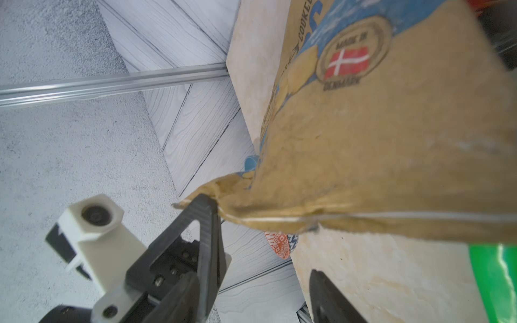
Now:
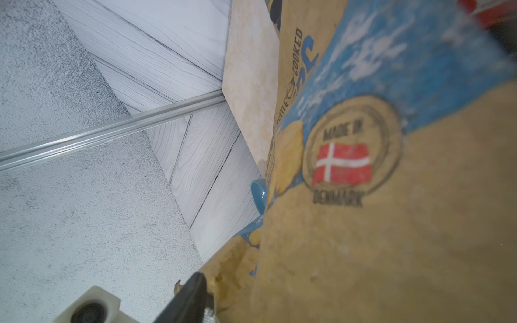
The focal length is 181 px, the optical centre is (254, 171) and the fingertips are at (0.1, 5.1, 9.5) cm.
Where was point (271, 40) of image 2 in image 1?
[284, 11]
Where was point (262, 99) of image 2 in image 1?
[267, 73]
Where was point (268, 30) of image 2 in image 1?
[283, 1]
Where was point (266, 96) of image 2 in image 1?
[272, 70]
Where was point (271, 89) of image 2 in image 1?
[279, 62]
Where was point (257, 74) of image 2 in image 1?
[265, 46]
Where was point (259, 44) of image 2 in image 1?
[272, 14]
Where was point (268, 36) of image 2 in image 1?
[282, 7]
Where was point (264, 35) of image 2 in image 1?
[278, 6]
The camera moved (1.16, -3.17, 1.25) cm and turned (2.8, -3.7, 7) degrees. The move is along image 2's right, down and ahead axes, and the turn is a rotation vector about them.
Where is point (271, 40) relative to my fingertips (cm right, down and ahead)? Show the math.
Same point in image 1: (284, 11)
Lens distortion: small, but non-square pixels can throw off triangulation
Depth ≈ 22.5 cm
Right of the camera ≈ 2.1 cm
Down from the camera ≈ -15.2 cm
Offset = (right, down, depth) - fingertips = (2.1, -15.2, 22.5) - (0.1, 5.1, 9.5) = (2.0, -20.3, 13.0) cm
Is that point where the fingertips would close? no
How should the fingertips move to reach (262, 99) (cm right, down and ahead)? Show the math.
Same point in image 1: (267, 73)
Lens distortion: small, but non-square pixels can throw off triangulation
Depth ≈ 30.5 cm
Right of the camera ≈ 1.3 cm
Down from the camera ≈ -11.4 cm
Offset = (right, down, depth) - fingertips = (1.3, -11.4, 30.5) - (0.1, 5.1, 9.5) = (1.2, -16.5, 21.0) cm
Is that point where the fingertips would close? no
